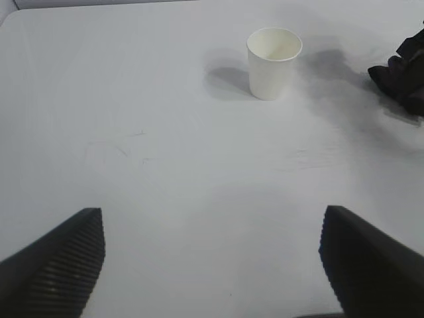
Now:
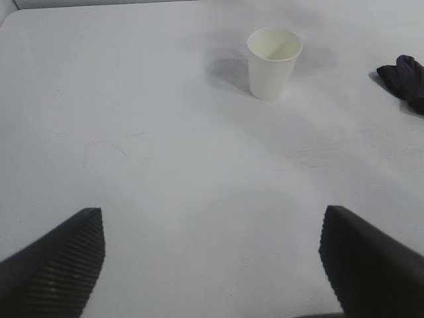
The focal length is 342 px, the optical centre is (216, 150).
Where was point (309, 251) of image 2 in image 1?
[309, 251]
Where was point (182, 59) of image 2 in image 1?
[182, 59]
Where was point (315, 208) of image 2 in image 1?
[314, 208]
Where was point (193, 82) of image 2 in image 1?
[192, 82]
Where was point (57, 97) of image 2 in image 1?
[56, 96]
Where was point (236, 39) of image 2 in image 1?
[236, 39]
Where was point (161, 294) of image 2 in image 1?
[160, 294]
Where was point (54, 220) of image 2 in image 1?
[53, 221]
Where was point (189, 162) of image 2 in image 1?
[189, 162]
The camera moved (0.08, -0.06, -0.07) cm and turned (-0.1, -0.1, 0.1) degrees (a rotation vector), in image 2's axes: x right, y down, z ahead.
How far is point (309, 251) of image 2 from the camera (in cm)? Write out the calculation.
Match in image 1: (309, 251)
Lens distortion: small
Corrected for the turn = (309, 251) rotated by (0.1, 0.1, -0.1) degrees = (310, 250)
Parallax in x = 310 − 309 = 1 px, too small to triangulate
Depth ≈ 37.5 cm
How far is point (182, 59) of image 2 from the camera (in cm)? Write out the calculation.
Match in image 1: (182, 59)
Lens distortion: small
Corrected for the turn = (182, 59) rotated by (0.1, 0.1, -0.1) degrees = (182, 58)
Parallax in y = 58 − 59 = -1 px, too small to triangulate
Depth ≈ 56.2 cm
